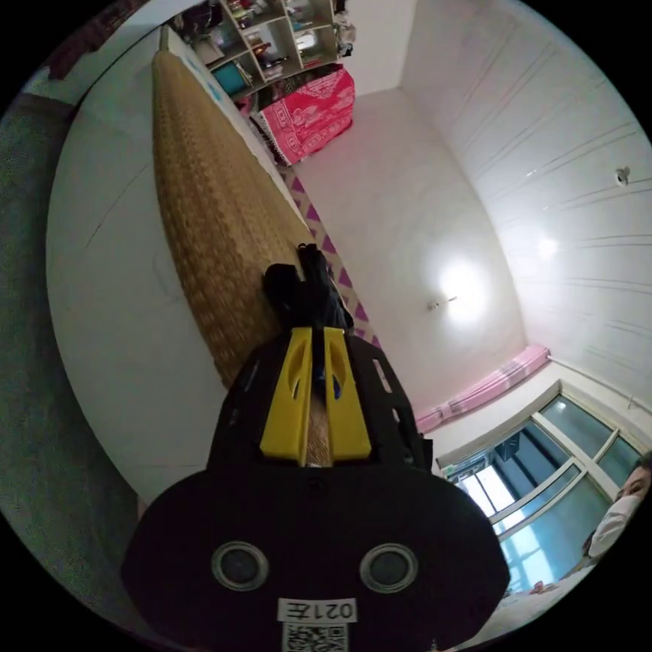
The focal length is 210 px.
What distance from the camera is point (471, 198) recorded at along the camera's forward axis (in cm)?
171.2

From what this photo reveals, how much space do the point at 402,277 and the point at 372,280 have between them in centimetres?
31.8

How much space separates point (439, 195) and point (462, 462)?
2.807m

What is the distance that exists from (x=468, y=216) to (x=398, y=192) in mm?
806

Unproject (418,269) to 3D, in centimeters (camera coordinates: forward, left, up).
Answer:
(202.1, -95.9, 58.2)

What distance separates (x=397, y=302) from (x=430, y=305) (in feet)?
1.211

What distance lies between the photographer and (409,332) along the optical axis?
2.158m

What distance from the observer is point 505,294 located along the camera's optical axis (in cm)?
186.9

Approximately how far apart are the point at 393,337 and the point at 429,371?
0.596 m

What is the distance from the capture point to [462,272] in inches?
76.14

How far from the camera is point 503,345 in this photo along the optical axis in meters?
1.979

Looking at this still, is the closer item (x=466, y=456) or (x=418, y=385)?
(x=466, y=456)

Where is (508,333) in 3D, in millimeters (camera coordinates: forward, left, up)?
(1938, -2172, -87)

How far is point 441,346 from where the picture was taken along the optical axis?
2128 millimetres

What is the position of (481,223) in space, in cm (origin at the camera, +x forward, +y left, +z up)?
(175.5, -170.1, 111.4)

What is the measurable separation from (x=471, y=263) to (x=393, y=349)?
4.248 ft

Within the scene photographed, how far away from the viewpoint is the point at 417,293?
2070 millimetres

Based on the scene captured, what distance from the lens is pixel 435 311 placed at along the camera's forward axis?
2080mm

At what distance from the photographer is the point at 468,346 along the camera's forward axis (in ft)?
6.791
